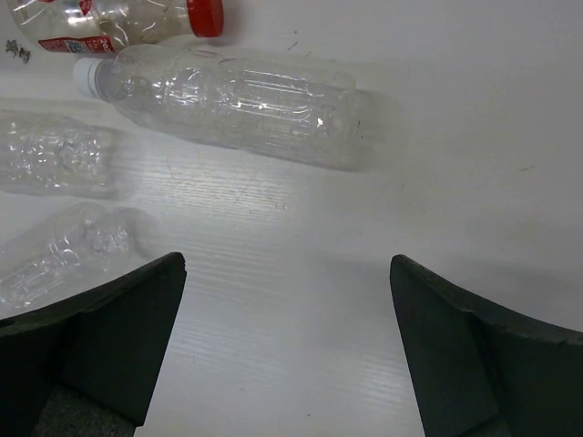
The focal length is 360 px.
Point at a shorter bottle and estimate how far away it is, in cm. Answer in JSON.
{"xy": [53, 154], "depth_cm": 31.8}
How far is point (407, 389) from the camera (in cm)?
26.5
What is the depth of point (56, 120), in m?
0.32
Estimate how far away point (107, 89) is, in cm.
26.4
